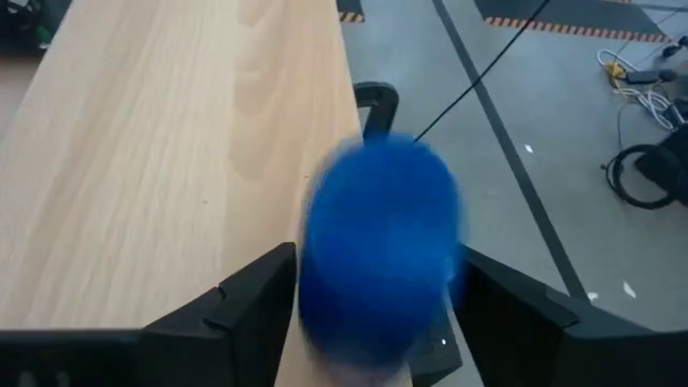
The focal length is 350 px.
Query: Is the blue cap at pixel [378, 253] less than 8 centimeters away from the gripper tips or not?
Result: yes
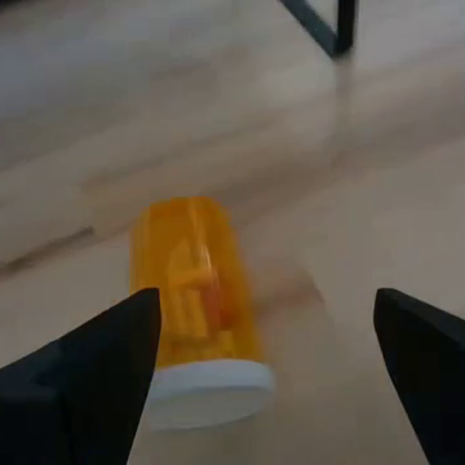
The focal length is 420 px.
Query: Is the orange bottle less than 6 centimeters away from the gripper tips or not?
Result: yes
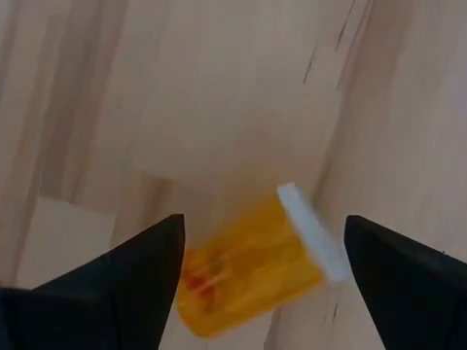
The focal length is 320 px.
Query: Is the white cap at pixel [313, 233] less than 4 centimeters away from the gripper tips or not?
Result: no
